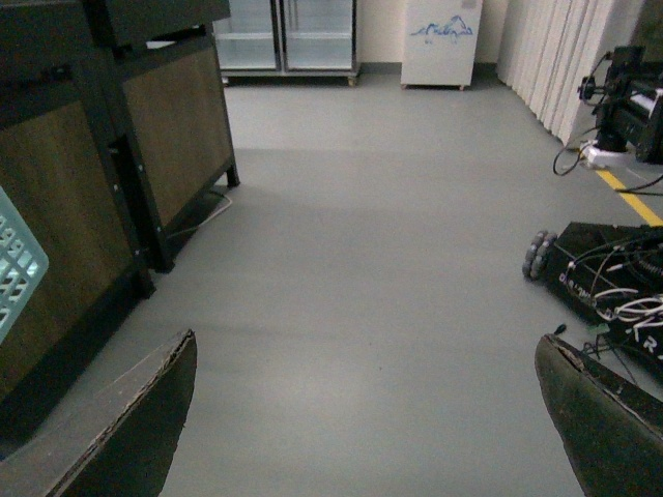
**Question:** Measure how far the dark wooden cabinet at x=123, y=155 and the spot at pixel x=604, y=325 are from each other. [cm] Roughly is fine. Spell it out.
**Answer:** one hundred twenty-three centimetres

**Question:** For this image, is the camera closer to the spot at pixel x=109, y=483 or not, when compared with the dark wooden cabinet at x=123, y=155? True or false?
**Answer:** true

**Question:** Which is closer: the spot at pixel x=10, y=405, the spot at pixel x=639, y=478?
**Answer:** the spot at pixel x=639, y=478

**Question:** Along the viewing direction, how far away is the spot at pixel x=624, y=304 (cm)? Roughly is fine. Spell it out.
**Answer:** ninety-one centimetres

**Question:** What depth does the camera see the spot at pixel x=32, y=177 at (cm)? Roughly is fine. Spell it out.
**Answer:** eighty centimetres

